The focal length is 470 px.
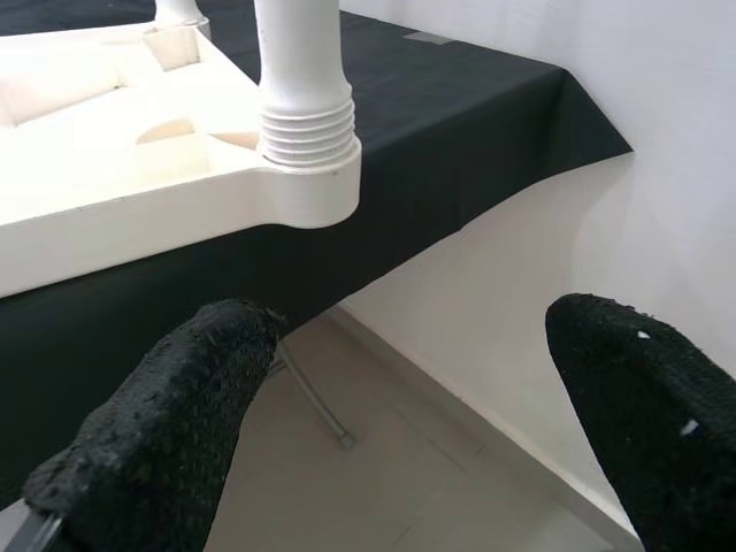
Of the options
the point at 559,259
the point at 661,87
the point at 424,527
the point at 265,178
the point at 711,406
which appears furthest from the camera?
the point at 424,527

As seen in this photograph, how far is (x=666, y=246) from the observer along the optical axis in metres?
0.46

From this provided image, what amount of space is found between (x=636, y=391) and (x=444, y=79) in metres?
0.40

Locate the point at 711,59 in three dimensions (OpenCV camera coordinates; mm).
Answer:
(268, -174, 363)

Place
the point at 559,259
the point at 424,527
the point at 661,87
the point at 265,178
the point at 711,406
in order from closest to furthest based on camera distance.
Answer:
the point at 711,406
the point at 265,178
the point at 661,87
the point at 559,259
the point at 424,527

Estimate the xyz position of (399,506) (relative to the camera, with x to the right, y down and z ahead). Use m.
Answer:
(0.051, 0.391, 0.810)

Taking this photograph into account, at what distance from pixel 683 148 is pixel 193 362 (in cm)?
46.7

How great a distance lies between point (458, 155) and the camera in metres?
0.37

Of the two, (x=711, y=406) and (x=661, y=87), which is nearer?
(x=711, y=406)

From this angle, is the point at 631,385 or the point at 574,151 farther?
the point at 574,151

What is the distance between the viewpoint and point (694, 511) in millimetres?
62

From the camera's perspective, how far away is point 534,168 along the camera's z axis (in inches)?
18.47

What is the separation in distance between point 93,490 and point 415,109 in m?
0.35

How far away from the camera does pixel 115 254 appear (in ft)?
0.73

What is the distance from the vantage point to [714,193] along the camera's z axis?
1.320 feet

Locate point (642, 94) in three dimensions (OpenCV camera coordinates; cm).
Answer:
(24.2, -16.5, 41.1)

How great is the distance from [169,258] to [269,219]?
5.4 centimetres

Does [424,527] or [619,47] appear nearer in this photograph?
[619,47]

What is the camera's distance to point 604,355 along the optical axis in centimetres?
7.9

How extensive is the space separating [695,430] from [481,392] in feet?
2.75

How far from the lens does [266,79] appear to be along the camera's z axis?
216 millimetres

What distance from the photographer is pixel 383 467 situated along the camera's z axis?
84.5cm

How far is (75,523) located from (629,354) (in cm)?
7.8
